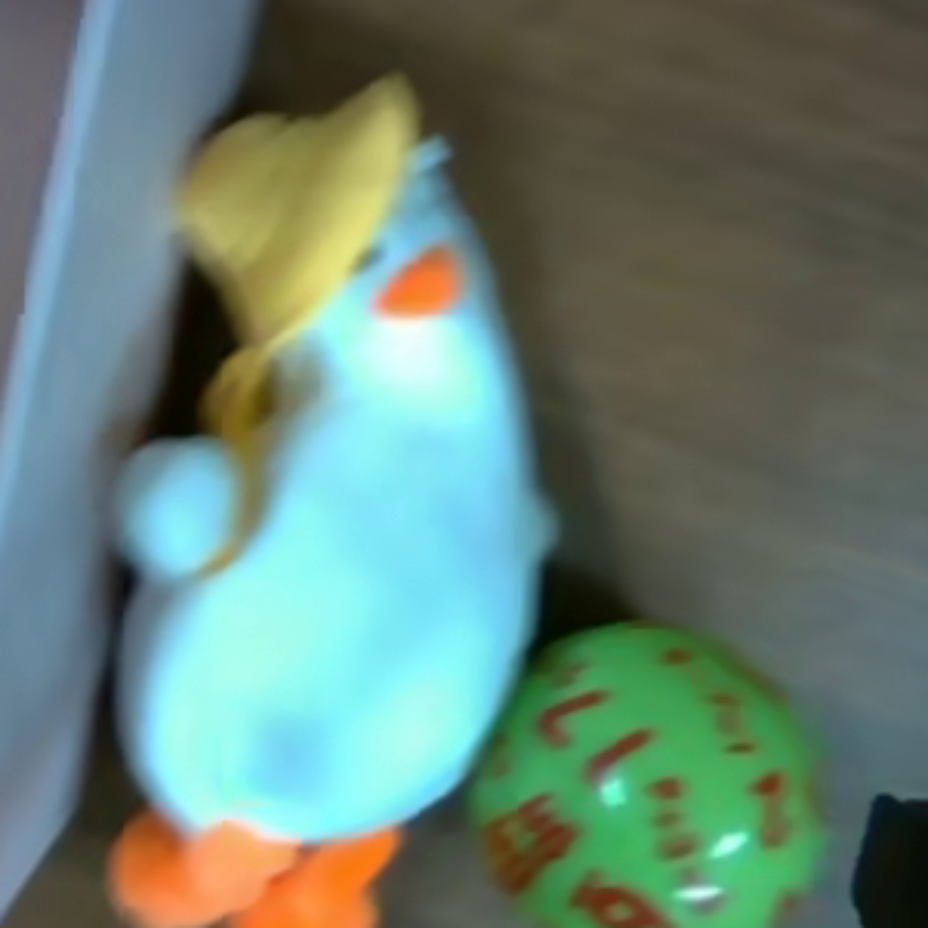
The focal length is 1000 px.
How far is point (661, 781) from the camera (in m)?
0.164
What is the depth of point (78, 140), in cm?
12.6
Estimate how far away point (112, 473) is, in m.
0.186
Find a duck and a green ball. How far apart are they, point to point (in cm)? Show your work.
Duck: pixel (328, 565), depth ~ 16.5 cm
Green ball: pixel (645, 800), depth ~ 16.4 cm
Offset in the image plane ~ 6.5 cm
Depth offset = 16.5 - 16.4 = 0.1 cm
Distance = sqrt(offset in the image plane**2 + depth offset**2) = sqrt(6.5**2 + 0.1**2) = 6.5 cm
